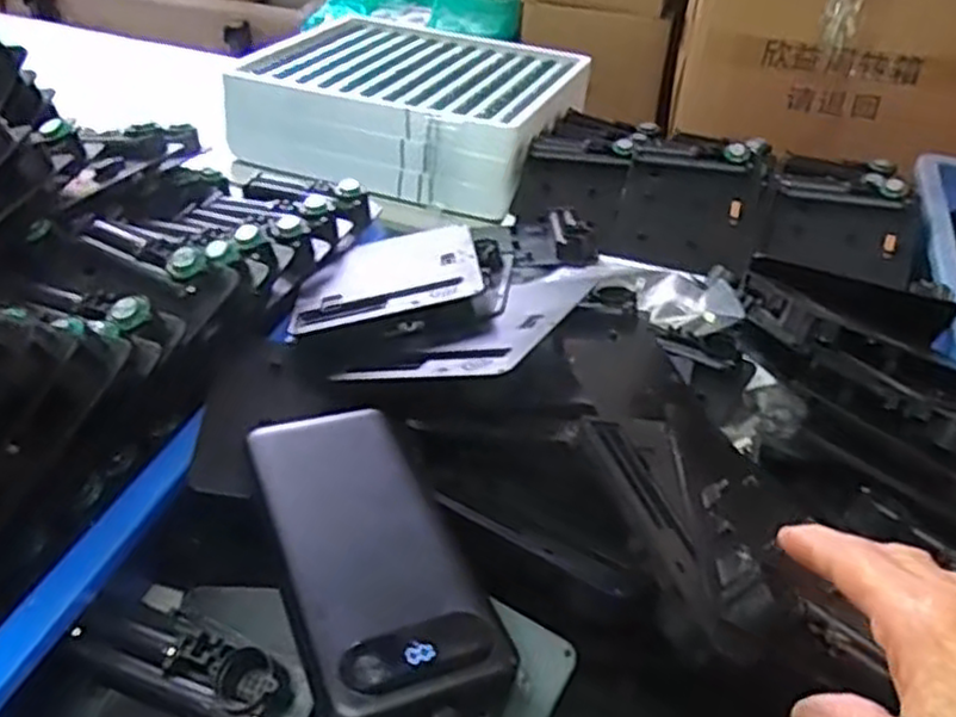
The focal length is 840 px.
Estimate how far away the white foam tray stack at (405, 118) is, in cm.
93.9
